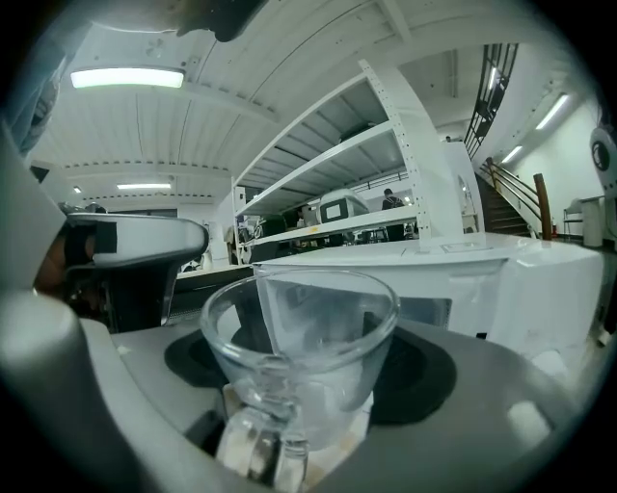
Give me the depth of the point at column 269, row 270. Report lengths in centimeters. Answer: 25.3cm.
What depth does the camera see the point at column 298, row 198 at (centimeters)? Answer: 154.9cm.
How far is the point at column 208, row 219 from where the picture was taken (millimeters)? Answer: 4280mm.
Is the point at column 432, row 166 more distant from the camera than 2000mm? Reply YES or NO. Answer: NO.
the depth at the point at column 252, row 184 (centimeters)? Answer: 188.5cm.
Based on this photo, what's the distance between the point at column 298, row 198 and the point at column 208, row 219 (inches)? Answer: 163.5in.
